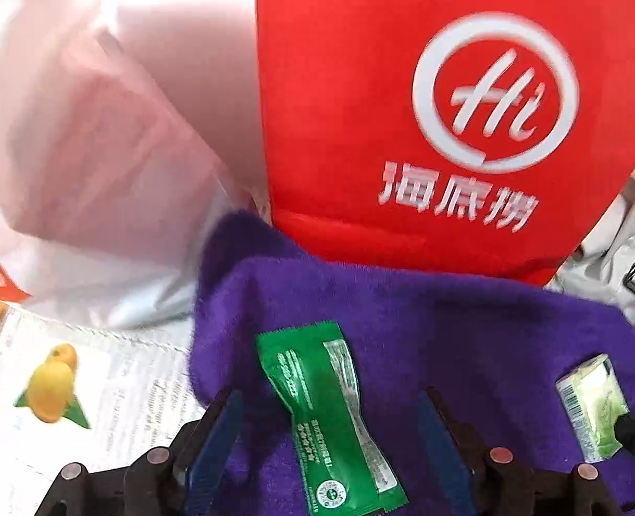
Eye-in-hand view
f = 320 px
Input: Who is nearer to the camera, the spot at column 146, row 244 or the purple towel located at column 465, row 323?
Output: Closer: the spot at column 146, row 244
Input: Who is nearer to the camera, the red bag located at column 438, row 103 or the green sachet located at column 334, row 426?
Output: Closer: the red bag
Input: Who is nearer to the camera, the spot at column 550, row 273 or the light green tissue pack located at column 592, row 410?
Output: Closer: the light green tissue pack located at column 592, row 410
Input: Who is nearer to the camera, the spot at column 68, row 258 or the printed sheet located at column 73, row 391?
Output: Closer: the spot at column 68, row 258
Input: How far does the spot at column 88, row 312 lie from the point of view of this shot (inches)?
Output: It's 6.4 inches away.
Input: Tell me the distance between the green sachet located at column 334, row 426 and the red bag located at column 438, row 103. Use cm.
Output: Around 17.6 centimeters.
